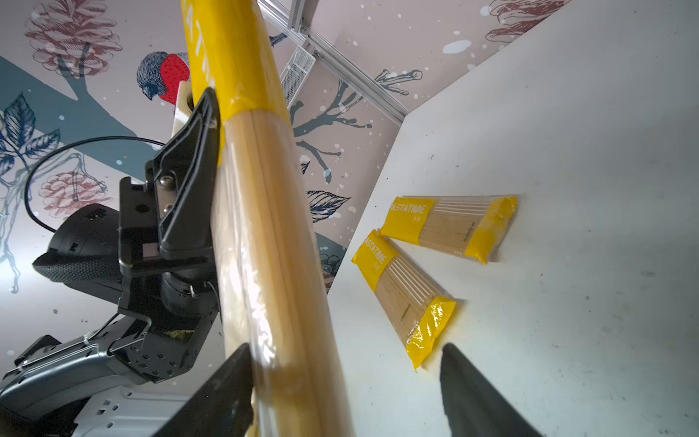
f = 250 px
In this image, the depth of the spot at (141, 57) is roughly 23.5 inches.
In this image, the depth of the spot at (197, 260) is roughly 6.3 inches.
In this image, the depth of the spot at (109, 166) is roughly 22.5 inches.
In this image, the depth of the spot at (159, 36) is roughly 24.0 inches.
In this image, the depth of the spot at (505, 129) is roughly 14.9 inches.
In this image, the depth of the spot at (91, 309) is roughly 21.6 inches.
